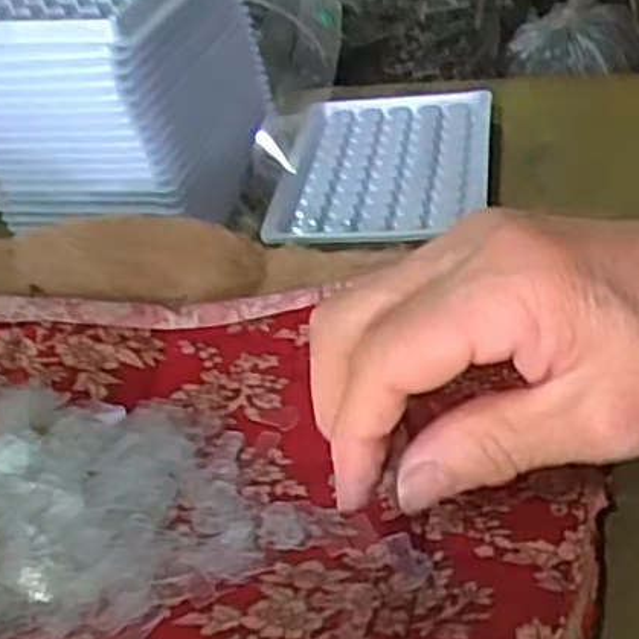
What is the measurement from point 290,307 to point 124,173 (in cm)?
10.8

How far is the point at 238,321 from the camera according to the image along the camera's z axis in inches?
13.61

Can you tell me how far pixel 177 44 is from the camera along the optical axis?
401 mm

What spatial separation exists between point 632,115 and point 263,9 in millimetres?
199

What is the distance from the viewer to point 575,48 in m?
1.62

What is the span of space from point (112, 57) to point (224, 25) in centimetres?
11.0

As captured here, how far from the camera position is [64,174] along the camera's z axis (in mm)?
409

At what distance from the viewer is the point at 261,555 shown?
272 mm

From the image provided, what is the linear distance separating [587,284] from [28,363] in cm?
21.2

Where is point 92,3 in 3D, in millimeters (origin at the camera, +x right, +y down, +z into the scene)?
(-94, -130, 376)

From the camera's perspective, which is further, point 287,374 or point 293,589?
point 287,374

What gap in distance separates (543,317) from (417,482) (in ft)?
0.19

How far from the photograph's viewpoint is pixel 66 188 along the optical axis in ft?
1.36

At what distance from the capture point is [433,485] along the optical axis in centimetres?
24.2

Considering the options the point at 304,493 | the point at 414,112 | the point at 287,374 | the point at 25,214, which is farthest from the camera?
the point at 414,112

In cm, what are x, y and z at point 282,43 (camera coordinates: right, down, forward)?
(-2.0, -14.9, 49.2)

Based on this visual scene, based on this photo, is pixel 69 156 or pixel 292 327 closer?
pixel 292 327

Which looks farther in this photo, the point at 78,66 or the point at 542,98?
the point at 542,98

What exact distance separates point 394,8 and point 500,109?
115.9cm

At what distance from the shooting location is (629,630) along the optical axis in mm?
243

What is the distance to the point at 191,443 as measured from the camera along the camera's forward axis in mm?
307

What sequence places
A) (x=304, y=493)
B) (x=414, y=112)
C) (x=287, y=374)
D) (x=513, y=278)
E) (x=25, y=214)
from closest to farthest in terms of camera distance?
(x=513, y=278) → (x=304, y=493) → (x=287, y=374) → (x=25, y=214) → (x=414, y=112)

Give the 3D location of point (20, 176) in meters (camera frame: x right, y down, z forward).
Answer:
(-0.135, -0.065, 0.414)
